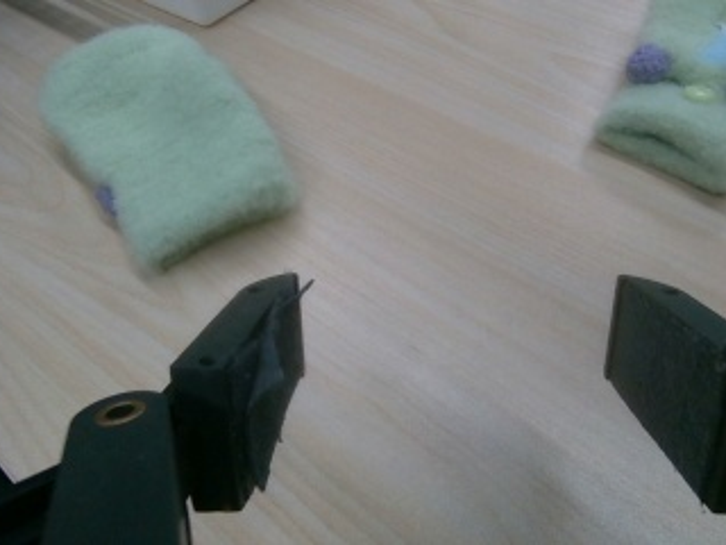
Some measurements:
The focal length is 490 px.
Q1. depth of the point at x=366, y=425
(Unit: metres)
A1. 0.14 m

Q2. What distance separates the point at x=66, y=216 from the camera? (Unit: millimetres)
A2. 200 mm

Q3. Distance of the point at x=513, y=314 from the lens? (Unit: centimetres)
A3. 15 cm

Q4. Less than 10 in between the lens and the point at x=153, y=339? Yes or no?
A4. yes

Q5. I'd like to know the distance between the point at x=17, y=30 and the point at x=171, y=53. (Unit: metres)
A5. 0.14 m

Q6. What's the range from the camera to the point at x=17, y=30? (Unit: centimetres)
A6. 28 cm

